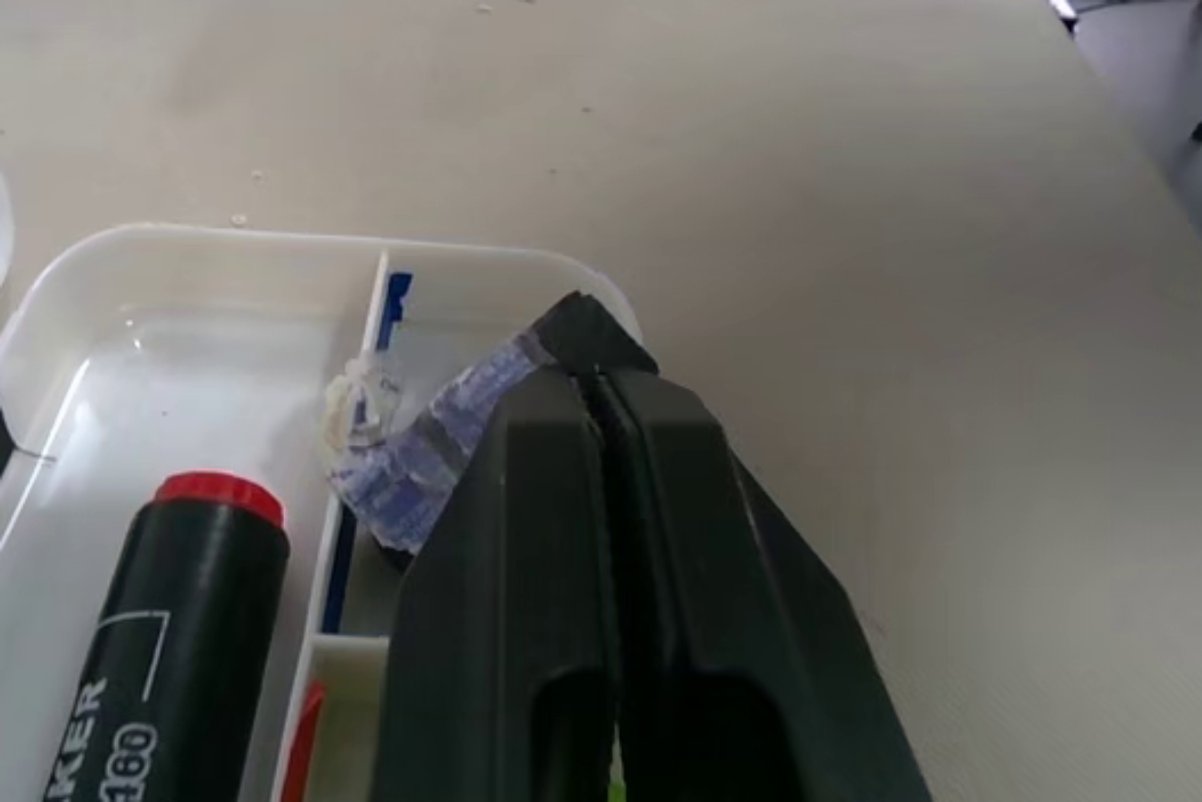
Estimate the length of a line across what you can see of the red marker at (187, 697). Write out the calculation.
Real size ~ 1.9 cm
Edges: (86, 667), (252, 717)
Size in the image = sqrt((252 - 86)**2 + (717 - 667)**2) = 173 px
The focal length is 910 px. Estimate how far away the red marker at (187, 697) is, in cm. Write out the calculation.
Depth = focal length * real size / size in the image = 910 * 1.9 / 173 = 10.0 cm
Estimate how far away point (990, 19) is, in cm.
23.0
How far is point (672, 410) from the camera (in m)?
0.079
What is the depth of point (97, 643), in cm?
10.3
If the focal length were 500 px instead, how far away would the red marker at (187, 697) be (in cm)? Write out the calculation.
Depth = focal length * real size / size in the image = 500 * 1.9 / 173 = 5.5 cm
